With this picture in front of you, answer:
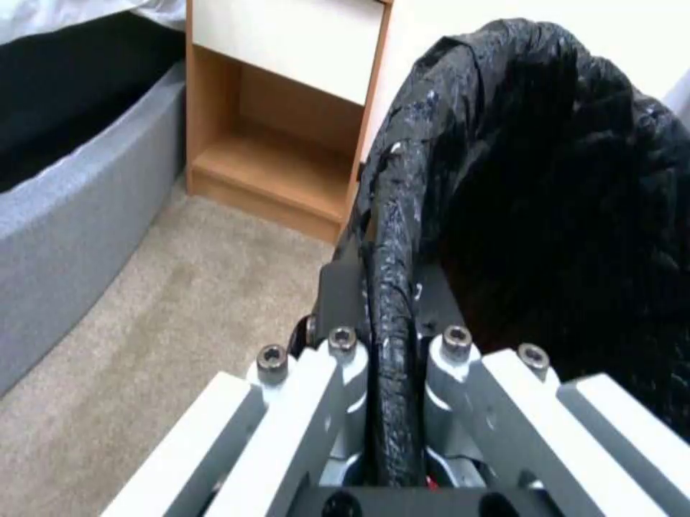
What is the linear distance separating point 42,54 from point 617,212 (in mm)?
644

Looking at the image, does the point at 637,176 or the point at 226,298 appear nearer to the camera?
the point at 637,176

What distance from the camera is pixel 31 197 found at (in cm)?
46.1

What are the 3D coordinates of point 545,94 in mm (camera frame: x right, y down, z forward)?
(92, -57, 161)

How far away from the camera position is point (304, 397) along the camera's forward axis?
0.233 ft

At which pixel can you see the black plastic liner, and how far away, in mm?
(560, 180), 191 mm

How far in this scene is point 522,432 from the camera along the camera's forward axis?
0.201ft

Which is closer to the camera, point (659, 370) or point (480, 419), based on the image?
point (480, 419)

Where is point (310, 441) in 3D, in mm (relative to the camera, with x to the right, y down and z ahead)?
(-7, 26, 66)

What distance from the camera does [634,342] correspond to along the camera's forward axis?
0.674 ft

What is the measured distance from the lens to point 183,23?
0.756 metres

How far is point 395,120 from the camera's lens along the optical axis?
0.404 feet

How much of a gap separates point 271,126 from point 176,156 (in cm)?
33.4

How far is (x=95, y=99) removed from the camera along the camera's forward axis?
22.54 inches

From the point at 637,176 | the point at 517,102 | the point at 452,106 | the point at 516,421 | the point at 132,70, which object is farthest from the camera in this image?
the point at 132,70

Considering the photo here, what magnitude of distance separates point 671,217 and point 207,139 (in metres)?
0.897

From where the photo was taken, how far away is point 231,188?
0.858 m

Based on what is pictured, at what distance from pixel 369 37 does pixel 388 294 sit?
2.189ft
